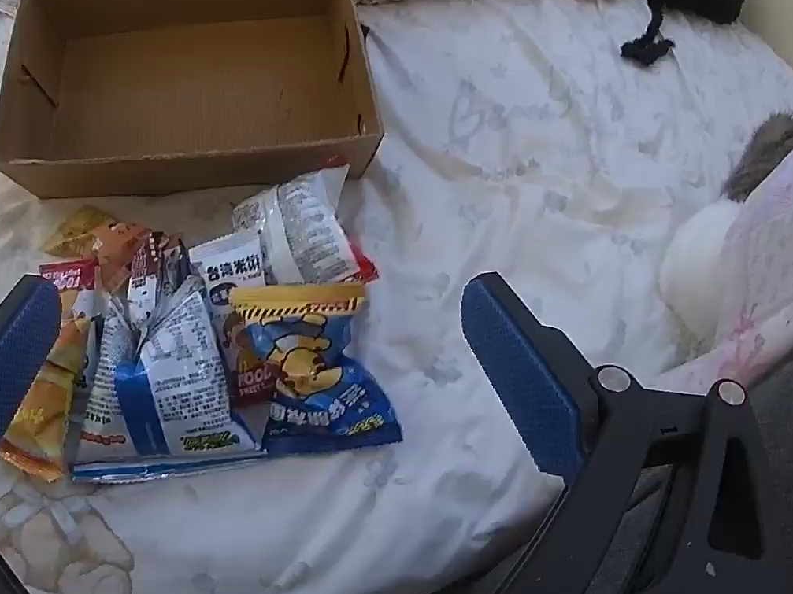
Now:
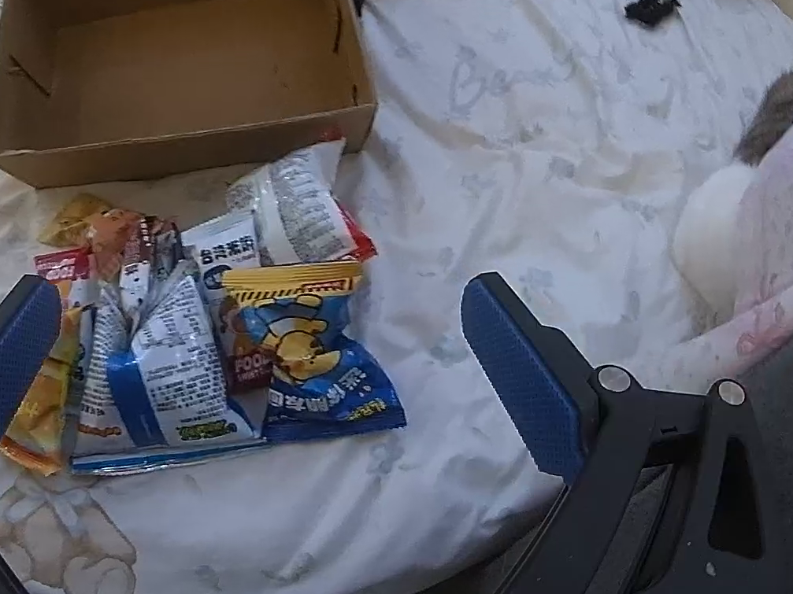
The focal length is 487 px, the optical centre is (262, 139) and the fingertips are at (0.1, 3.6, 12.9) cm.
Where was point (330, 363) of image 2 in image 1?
[332, 379]
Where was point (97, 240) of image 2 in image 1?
[103, 252]
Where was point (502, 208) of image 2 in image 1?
[497, 238]
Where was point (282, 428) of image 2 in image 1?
[282, 441]
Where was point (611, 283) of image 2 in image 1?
[599, 312]
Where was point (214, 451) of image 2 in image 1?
[215, 461]
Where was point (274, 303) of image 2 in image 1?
[280, 320]
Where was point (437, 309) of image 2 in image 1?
[432, 332]
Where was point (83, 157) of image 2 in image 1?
[90, 170]
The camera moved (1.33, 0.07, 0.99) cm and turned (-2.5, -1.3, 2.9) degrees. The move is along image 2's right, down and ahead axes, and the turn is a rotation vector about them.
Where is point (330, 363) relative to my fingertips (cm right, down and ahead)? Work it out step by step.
In image 1: (332, 379)
Lens distortion: too large to triangulate
Depth by eye ≈ 21.9 cm
Right of the camera ≈ 3.4 cm
Down from the camera ≈ 10.9 cm
From the fingertips = (right, down, depth) - fingertips = (3.4, 10.9, 21.9) - (0.1, 3.6, 12.9) = (3.3, 7.3, 9.0) cm
Between the fingers? no
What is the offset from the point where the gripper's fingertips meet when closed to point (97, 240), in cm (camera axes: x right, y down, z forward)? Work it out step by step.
In image 1: (103, 252)
Lens distortion: small
Corrected for the turn = (103, 252) rotated by (2.5, 1.3, -2.9) degrees = (122, 237)
Disparity in x = 122 - 97 = 25 px
Pixels from centre = 122 - 262 = -140 px
Depth = (focal length × move right - pixels from centre × move ahead) / disparity = (487 × 1.33 - (-140) × 0.99) / 25 = (647.71 - (-138.6)) / 25 = 786.31 / 25 = 31.5 cm
Right of the camera ≈ -11.3 cm
Down from the camera ≈ 6.9 cm
From the fingertips = (right, down, depth) - fingertips = (-11.3, 6.9, 31.5) - (0.1, 3.6, 12.9) = (-11.4, 3.3, 18.6) cm
Between the fingers? no
